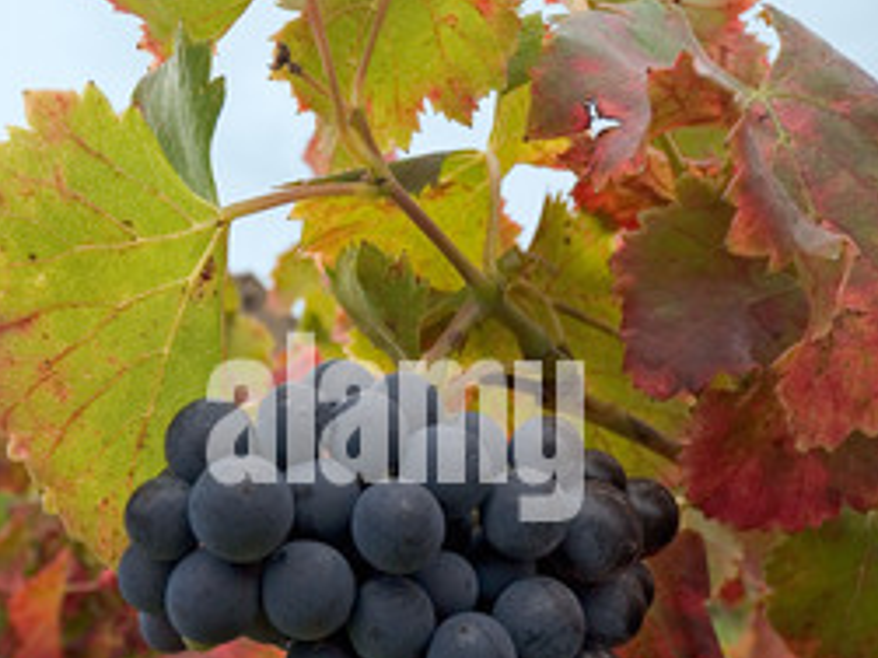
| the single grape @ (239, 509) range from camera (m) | 0.202 |
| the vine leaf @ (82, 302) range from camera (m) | 0.245 |
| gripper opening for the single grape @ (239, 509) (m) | 0.016 |
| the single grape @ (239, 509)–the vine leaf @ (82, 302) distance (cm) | 6.7 |
